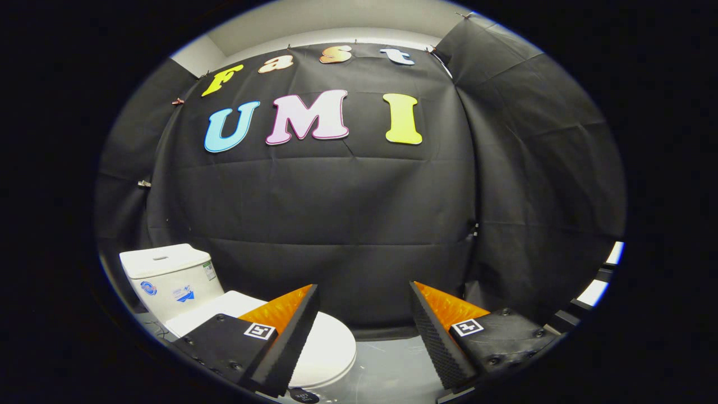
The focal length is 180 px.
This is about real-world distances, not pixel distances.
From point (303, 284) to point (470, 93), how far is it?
4.322 feet

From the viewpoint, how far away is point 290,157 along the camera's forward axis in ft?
2.249

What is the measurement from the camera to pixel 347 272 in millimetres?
687

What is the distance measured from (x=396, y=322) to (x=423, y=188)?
724 mm

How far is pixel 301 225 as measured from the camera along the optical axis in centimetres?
67.6

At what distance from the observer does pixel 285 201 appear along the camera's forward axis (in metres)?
0.676

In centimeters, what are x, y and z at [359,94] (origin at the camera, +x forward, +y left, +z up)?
(70.2, 2.3, 61.6)

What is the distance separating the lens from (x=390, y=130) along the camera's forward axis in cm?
71.5

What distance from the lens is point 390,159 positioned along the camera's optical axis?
0.717 m

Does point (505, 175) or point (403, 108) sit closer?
point (505, 175)

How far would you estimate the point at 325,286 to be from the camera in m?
0.678

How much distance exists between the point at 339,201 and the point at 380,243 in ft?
0.794

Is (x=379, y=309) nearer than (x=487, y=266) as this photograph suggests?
No

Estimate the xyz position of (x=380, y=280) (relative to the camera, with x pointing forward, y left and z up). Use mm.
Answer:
(698, -67, -334)

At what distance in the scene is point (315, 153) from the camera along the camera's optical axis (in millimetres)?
694

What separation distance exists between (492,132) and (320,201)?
816mm

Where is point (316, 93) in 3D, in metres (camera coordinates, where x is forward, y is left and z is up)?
(0.692, 0.227, 0.631)

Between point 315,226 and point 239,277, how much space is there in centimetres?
46.5

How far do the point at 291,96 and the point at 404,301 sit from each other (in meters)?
1.219

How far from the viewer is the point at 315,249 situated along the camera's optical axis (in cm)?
67.6
